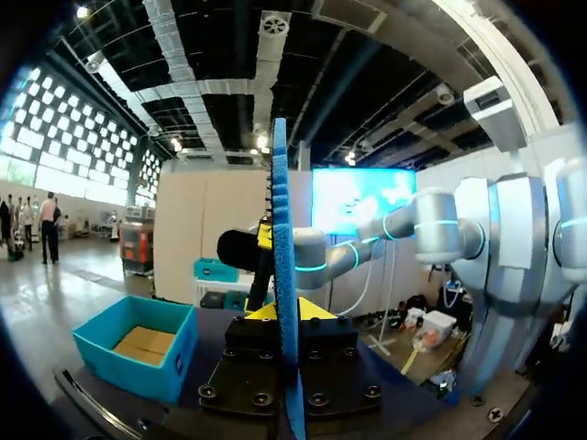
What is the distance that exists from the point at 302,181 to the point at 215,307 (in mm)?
1626

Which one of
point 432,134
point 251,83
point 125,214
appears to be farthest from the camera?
point 432,134

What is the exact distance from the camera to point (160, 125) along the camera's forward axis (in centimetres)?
481.8

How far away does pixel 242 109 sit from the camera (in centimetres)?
477.4

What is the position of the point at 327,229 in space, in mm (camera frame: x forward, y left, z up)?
(1861, -352, -48)

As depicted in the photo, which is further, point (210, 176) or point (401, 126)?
point (401, 126)

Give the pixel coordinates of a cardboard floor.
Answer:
(142, 342)

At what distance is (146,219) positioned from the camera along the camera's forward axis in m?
3.213

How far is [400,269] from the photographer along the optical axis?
239.5 centimetres

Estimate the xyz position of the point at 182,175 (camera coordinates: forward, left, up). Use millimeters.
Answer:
(2196, 1417, 642)

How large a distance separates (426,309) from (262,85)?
5303 mm

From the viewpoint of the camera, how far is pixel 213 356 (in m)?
0.500

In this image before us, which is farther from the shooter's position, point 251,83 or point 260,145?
point 260,145

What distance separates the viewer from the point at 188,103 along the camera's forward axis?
3893mm

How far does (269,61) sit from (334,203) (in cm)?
338.8

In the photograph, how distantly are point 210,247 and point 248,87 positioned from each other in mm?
3780

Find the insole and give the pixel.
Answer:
(282, 275)

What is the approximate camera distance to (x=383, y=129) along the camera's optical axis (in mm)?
4633

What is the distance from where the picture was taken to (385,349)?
154.5 centimetres
